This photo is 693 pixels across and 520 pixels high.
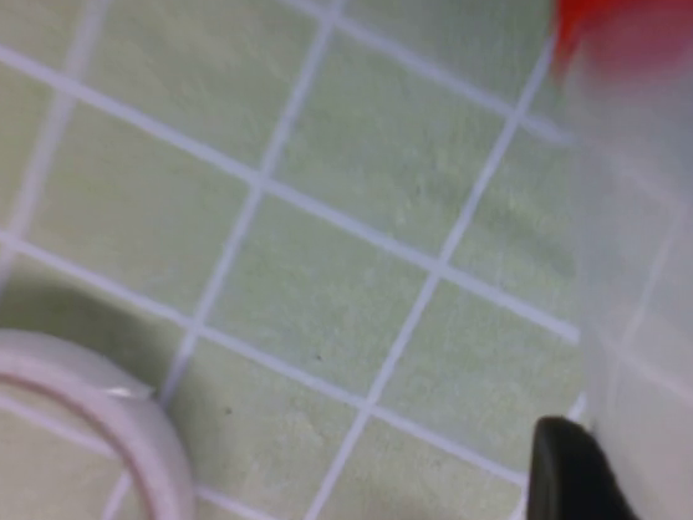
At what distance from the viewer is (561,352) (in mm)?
195

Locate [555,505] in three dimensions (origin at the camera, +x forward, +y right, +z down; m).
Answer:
(0.085, 0.024, 0.028)

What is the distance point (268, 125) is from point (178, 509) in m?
0.096

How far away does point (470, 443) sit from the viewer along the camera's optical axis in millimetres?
199

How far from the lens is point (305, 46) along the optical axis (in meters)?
0.179

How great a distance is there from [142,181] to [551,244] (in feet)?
0.337

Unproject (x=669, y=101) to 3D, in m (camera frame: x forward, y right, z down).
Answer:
(0.126, 0.054, -0.027)

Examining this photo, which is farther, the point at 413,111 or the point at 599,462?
the point at 413,111

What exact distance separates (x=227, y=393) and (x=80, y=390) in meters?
0.037

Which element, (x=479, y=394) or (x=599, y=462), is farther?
(x=479, y=394)

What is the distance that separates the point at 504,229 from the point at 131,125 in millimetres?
95

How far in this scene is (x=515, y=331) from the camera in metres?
0.194

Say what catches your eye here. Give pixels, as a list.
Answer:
- test tube (642,331)

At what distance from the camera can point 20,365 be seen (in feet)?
0.572

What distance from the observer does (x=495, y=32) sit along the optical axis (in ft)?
0.584

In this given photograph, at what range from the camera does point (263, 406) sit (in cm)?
19.7

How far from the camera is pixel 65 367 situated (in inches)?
6.92
